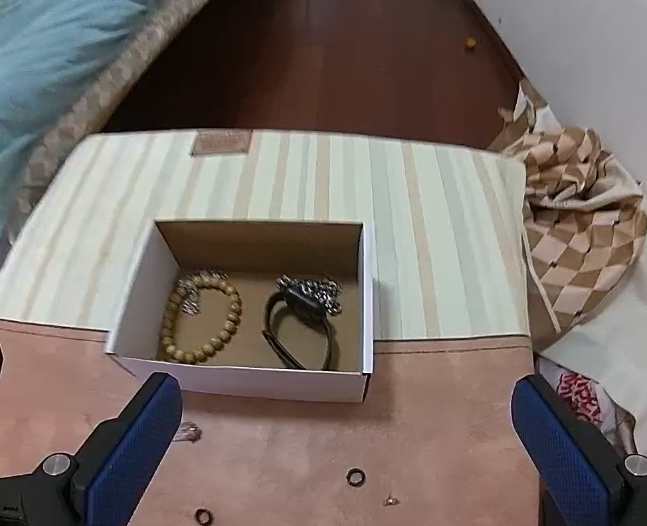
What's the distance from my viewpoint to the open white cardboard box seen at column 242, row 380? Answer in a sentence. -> The z-distance from the camera to the open white cardboard box seen at column 242, row 380 is 26.8 cm.
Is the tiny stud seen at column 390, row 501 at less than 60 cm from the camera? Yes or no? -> Yes
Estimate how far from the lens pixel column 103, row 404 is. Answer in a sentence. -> Pixel column 103, row 404 appears at a camera distance of 30.2 cm.
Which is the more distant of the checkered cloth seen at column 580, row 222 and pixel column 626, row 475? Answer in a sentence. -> Measured from the camera, the farther of the checkered cloth seen at column 580, row 222 and pixel column 626, row 475 is the checkered cloth seen at column 580, row 222.
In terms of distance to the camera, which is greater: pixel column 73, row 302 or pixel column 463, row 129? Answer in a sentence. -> Given pixel column 73, row 302 and pixel column 463, row 129, the farther one from the lens is pixel column 463, row 129.
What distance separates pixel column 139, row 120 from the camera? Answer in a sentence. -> The distance between the camera and pixel column 139, row 120 comes out to 128.5 cm.
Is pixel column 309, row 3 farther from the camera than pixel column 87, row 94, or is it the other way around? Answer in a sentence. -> In this photo, of pixel column 309, row 3 and pixel column 87, row 94, the more distant one is pixel column 309, row 3.
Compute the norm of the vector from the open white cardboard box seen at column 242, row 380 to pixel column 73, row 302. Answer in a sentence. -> The segment joining the open white cardboard box seen at column 242, row 380 and pixel column 73, row 302 has a length of 22.1 cm.
